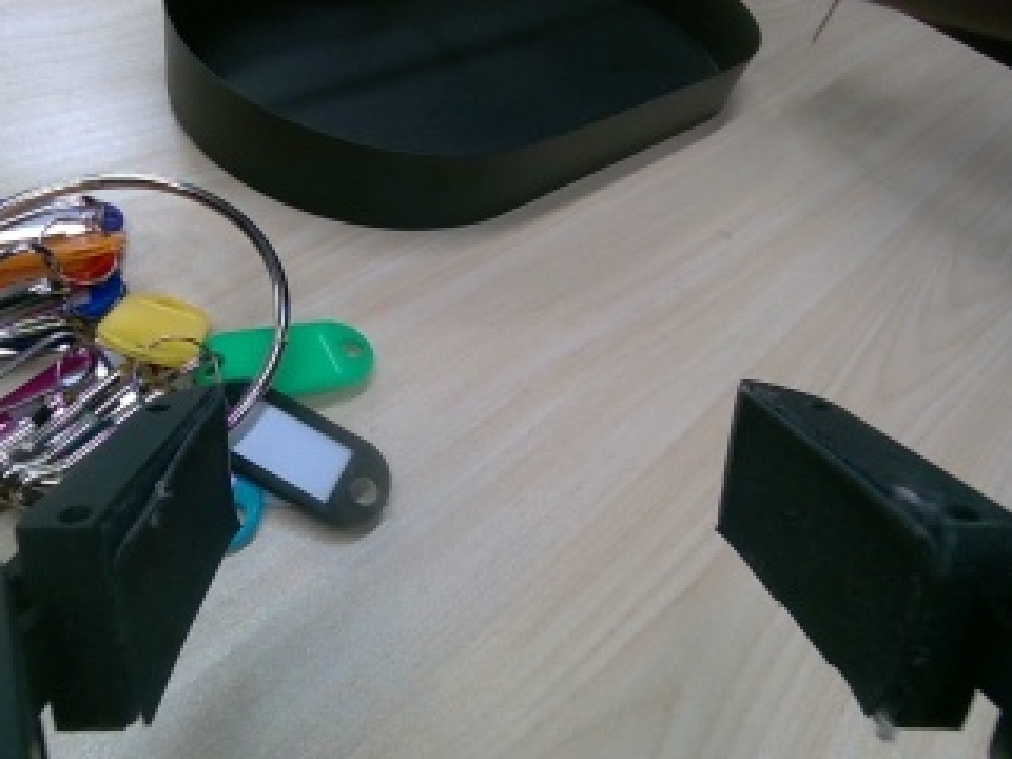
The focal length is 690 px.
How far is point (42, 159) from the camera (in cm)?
20.9
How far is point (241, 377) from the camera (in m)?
0.164
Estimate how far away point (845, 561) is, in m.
0.073
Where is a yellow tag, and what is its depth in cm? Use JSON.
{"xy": [153, 327], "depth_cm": 16.6}
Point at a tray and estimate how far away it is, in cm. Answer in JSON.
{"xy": [403, 115], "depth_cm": 26.5}
